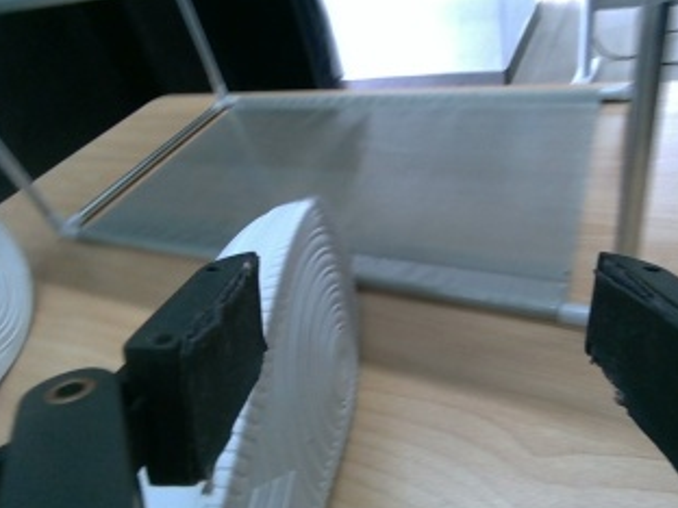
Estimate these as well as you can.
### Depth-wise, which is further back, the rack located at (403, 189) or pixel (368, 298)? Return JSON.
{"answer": "rack located at (403, 189)"}

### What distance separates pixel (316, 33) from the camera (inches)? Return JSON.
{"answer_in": 69.4}

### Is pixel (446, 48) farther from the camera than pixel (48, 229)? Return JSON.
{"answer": true}

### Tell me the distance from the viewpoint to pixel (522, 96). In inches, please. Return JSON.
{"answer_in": 17.2}

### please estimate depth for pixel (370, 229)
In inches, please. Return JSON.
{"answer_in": 14.0}

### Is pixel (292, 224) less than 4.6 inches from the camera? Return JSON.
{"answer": false}

